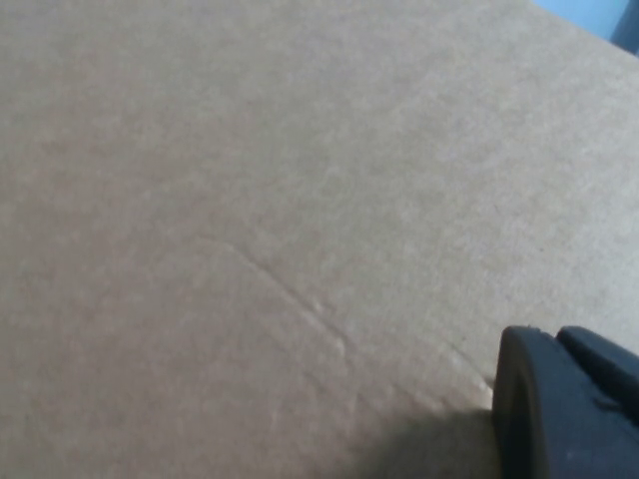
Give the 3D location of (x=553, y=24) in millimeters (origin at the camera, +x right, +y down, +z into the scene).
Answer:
(85, -79, 217)

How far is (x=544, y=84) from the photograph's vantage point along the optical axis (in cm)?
19.2

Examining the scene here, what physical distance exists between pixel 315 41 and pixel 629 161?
10.0 centimetres

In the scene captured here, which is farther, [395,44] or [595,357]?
[395,44]

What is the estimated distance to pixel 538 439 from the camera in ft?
0.26

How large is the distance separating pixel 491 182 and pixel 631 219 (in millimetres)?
36

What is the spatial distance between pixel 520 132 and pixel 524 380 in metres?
0.10

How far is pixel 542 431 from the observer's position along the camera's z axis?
7.9 centimetres

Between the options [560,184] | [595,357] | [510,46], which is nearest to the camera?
[595,357]

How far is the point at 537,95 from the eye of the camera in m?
0.19

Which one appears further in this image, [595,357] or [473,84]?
[473,84]

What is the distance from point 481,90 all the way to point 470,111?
1.2cm

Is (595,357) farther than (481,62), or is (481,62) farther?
(481,62)

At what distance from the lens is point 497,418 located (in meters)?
0.12

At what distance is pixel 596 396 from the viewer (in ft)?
0.29

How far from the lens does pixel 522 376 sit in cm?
10.0

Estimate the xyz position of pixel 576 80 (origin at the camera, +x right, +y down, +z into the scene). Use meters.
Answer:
(0.084, -0.054, 0.196)

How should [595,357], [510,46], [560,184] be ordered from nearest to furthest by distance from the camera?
[595,357] → [560,184] → [510,46]

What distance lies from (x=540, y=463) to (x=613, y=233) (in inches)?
3.83

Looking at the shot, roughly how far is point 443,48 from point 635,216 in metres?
0.08

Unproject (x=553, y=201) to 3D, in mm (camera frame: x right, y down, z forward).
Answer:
(62, -12, 158)

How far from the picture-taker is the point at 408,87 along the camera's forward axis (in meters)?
0.18

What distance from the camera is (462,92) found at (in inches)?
7.25
